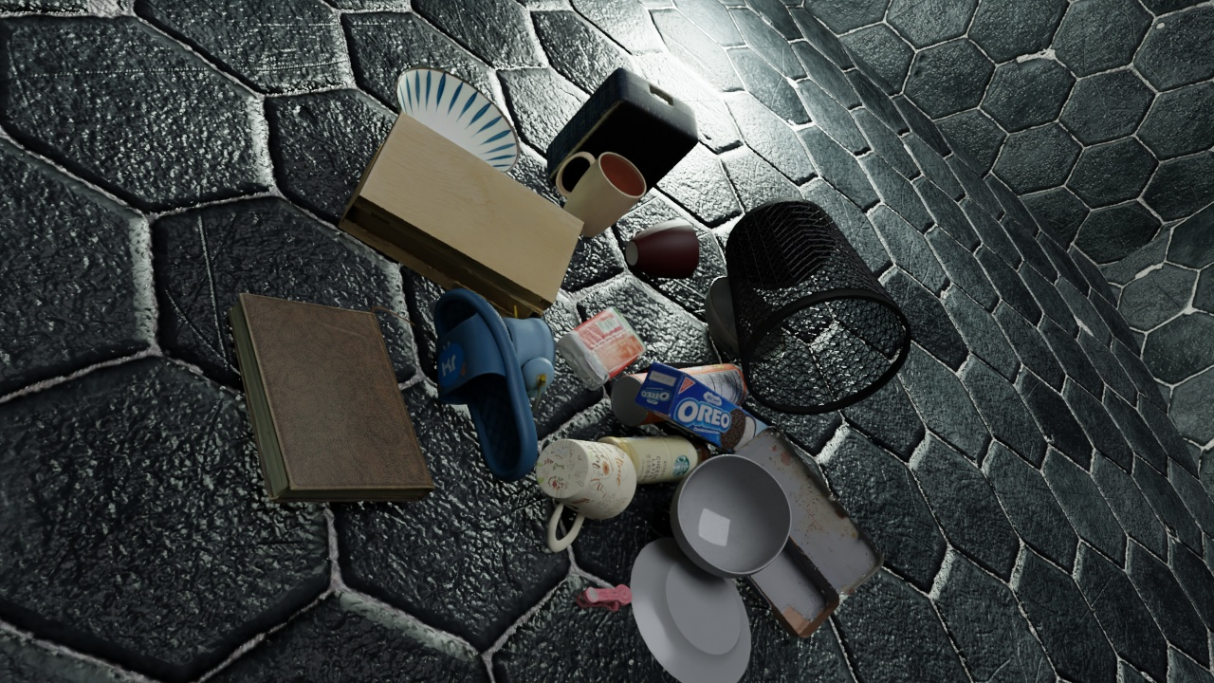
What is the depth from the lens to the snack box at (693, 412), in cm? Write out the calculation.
Edge pixels: (649, 365), (767, 429)
Physical span parallel to the image plane ≈ 16.3 cm
Span in pixels = √((767 - 649)² + (429 - 365)²) = 134 px
Focal length ≈ 870 px
Depth = focal length · physical span / span in pixels = 870 · 16.3 / 134 = 105.8 cm
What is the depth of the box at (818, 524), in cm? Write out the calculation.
Edge pixels: (735, 449), (847, 596)
Physical span parallel to the image plane ≈ 22.0 cm
Span in pixels = √((847 - 735)² + (596 - 449)²) = 185 px
Depth = focal length · physical span / span in pixels = 870 · 22.0 / 185 = 103.5 cm
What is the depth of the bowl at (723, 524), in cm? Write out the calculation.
Edge pixels: (730, 454), (730, 578)
Physical span parallel to the image plane ≈ 13.9 cm
Span in pixels = 578 - 454 = 124 px
Depth = focal length · physical span / span in pixels = 870 · 13.9 / 124 = 97.5 cm
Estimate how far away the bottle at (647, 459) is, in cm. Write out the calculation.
Edge pixels: (598, 441), (709, 454)
Physical span parallel to the image plane ≈ 13.1 cm
Span in pixels = √((709 - 598)² + (454 - 441)²) = 112 px
Depth = focal length · physical span / span in pixels = 870 · 13.1 / 112 = 101.8 cm
